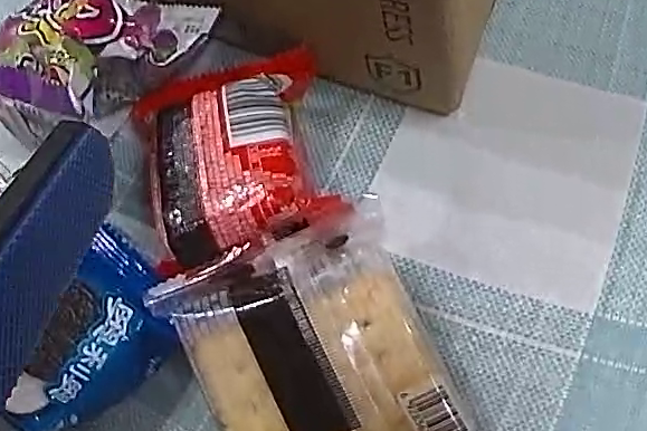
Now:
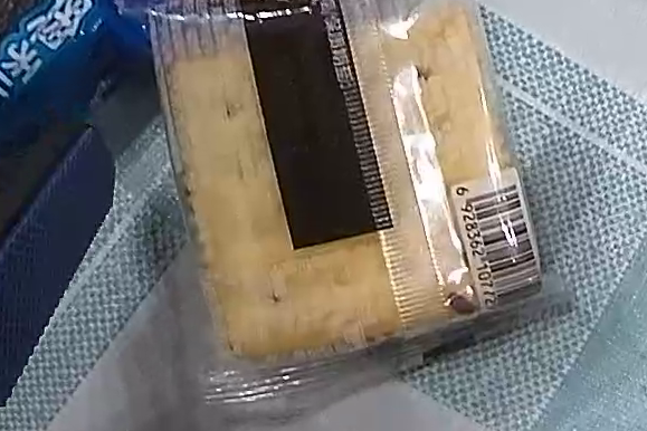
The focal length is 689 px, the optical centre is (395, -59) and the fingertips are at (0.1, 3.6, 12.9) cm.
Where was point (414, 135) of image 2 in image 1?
[363, 367]
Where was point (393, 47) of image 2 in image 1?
[339, 311]
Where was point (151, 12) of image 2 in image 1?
[173, 314]
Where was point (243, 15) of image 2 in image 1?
[234, 308]
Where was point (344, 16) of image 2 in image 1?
[300, 297]
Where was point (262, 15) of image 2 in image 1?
[246, 306]
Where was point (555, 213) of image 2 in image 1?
[492, 395]
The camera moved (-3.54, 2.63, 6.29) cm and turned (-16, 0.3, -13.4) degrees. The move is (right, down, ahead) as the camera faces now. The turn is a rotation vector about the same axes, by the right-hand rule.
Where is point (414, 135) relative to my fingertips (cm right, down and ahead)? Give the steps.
Match in image 1: (363, 367)
Lens distortion: too large to triangulate
Depth: about 13.1 cm
Right of the camera = (x - centre x) * depth / focal length = (414 - 395) * 13.1 / 689 = 0.4 cm
Down from the camera = (y - centre y) * depth / focal length = (135 - (-59)) * 13.1 / 689 = 3.7 cm
Offset = (right, down, depth) - fingertips = (0.4, 3.7, 13.1) - (0.1, 3.6, 12.9) = (0.3, 0.1, 0.2) cm
Would the fingertips close on that exact spot? yes
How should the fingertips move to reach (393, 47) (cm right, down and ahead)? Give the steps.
Match in image 1: (339, 311)
Lens distortion: too large to triangulate
Depth: about 13.7 cm
Right of the camera = (x - centre x) * depth / focal length = (393 - 395) * 13.7 / 689 = 0.0 cm
Down from the camera = (y - centre y) * depth / focal length = (47 - (-59)) * 13.7 / 689 = 2.1 cm
Offset = (right, down, depth) - fingertips = (0.0, 2.1, 13.7) - (0.1, 3.6, 12.9) = (-0.1, -1.5, 0.8) cm
Would the fingertips close on that exact spot? maybe
